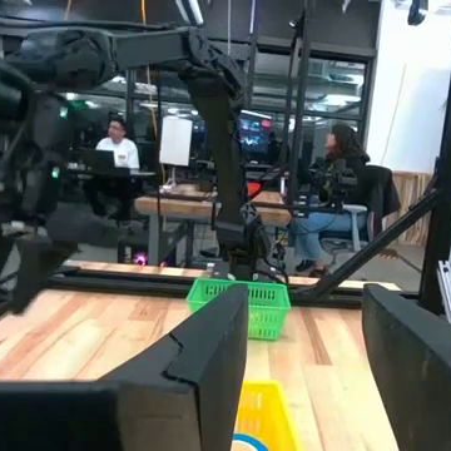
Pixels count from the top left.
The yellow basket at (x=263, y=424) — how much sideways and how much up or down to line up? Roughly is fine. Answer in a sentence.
The planar move that aligns the end effector with the yellow basket at (x=263, y=424) is 0.02 meters to the left and 0.25 meters down.
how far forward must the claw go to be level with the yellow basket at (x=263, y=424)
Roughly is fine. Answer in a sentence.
The gripper's remaining advance to be level with the yellow basket at (x=263, y=424) is 0.20 meters.
